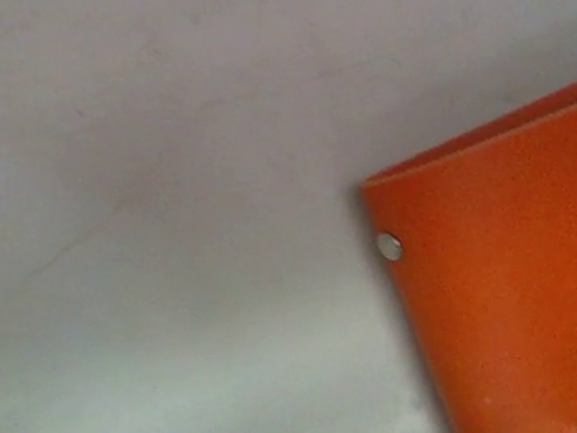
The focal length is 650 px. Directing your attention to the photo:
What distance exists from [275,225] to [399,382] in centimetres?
4.6

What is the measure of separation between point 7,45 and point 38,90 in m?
0.011

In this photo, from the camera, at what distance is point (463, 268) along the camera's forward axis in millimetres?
138

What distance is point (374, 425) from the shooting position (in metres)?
0.152

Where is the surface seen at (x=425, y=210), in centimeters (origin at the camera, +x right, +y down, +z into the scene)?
(2.8, -0.1, 13.6)

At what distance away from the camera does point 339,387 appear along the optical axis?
0.149m

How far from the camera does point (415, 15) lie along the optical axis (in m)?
0.147

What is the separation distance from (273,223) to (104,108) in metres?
0.044

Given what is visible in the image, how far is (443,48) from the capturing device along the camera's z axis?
149mm

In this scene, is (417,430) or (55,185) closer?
(55,185)

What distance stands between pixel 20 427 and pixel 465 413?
0.094 m

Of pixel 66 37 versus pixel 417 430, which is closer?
pixel 66 37

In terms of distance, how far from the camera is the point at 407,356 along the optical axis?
0.501 ft

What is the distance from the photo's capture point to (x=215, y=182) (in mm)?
139

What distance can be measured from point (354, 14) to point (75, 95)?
6.4 centimetres

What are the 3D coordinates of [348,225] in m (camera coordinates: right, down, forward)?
(0.013, 0.002, 0.147)

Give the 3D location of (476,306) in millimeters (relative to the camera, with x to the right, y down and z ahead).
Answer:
(39, 18, 139)

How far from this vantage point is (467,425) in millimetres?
148

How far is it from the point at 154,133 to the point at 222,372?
0.053 m

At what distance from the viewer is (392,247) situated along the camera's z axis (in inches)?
5.53
